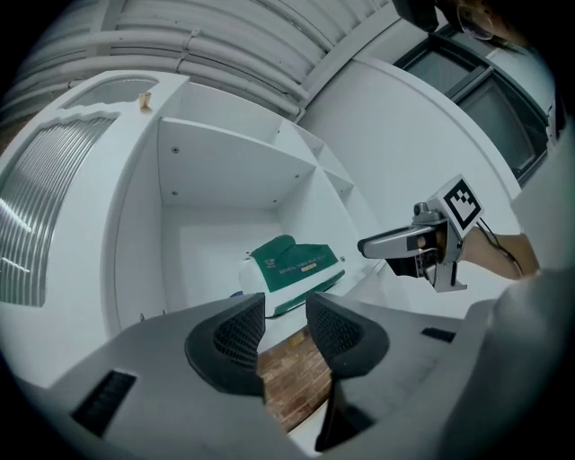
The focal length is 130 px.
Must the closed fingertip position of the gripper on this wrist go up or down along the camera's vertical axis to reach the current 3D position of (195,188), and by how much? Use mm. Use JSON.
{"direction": "up", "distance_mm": 152}

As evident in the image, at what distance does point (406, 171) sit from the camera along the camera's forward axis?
1.992 ft

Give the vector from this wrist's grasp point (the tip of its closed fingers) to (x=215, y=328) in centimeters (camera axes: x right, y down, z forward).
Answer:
(-4.4, -0.3, -5.5)

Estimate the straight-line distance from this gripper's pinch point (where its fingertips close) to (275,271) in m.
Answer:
0.057

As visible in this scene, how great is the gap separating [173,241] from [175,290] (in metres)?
0.120

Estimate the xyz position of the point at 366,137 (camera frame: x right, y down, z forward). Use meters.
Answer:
(0.548, -0.629, 0.766)

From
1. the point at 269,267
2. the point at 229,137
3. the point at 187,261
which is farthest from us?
the point at 187,261

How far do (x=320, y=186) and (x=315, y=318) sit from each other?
348 mm

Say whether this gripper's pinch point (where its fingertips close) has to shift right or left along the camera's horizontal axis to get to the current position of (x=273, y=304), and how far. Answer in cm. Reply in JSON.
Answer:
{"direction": "left", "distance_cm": 2.3}

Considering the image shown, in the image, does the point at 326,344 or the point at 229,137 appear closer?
the point at 326,344

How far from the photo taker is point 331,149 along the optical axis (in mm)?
982

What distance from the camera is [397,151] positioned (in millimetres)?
627

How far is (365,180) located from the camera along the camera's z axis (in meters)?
0.812

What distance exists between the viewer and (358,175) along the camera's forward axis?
0.842 metres

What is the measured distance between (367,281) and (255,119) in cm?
67.3

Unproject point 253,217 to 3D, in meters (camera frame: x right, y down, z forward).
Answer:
(-0.116, -0.035, 0.460)

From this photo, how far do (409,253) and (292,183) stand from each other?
1.194ft

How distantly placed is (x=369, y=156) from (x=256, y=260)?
0.990m

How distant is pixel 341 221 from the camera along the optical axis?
0.338 metres

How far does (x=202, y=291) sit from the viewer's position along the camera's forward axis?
10.72 inches

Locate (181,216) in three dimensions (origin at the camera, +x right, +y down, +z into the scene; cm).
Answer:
(-28.8, -3.2, 31.5)

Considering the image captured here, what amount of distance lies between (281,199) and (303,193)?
9.5cm

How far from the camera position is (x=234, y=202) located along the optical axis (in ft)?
1.346

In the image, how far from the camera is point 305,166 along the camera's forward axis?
37.0 centimetres

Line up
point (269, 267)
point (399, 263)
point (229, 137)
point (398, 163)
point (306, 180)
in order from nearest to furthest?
point (269, 267) < point (399, 263) < point (229, 137) < point (306, 180) < point (398, 163)

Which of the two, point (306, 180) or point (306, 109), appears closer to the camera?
point (306, 180)

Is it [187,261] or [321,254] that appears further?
[187,261]
